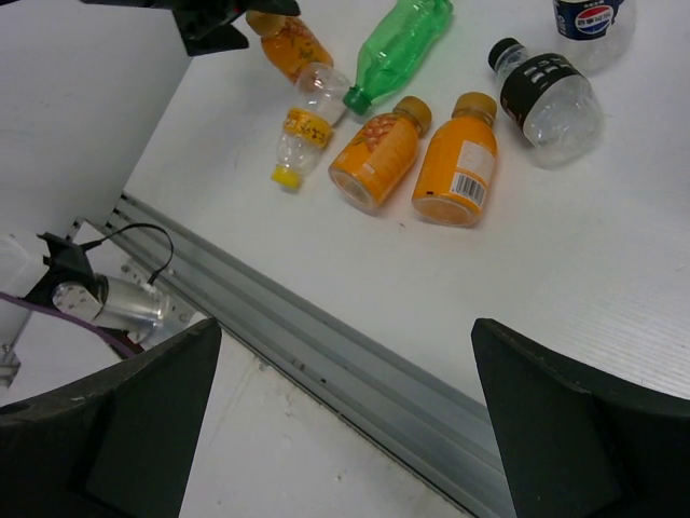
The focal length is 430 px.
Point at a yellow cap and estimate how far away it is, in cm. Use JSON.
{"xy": [413, 107], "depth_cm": 42.7}
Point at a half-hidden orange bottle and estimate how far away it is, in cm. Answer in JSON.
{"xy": [454, 182], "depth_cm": 35.3}
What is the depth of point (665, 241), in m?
0.313
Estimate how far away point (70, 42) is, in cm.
71.1
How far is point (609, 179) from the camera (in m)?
0.345
